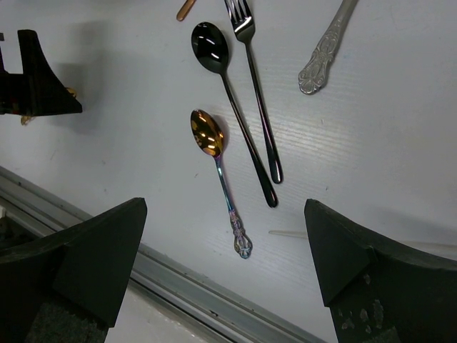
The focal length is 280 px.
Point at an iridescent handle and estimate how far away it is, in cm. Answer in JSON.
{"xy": [243, 244], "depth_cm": 29.3}
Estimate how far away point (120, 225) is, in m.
0.118
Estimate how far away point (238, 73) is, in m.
0.298
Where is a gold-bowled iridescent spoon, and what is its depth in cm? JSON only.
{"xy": [208, 135], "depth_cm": 29.5}
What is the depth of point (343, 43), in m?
0.248
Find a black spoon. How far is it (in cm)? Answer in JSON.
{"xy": [210, 46], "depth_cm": 29.1}
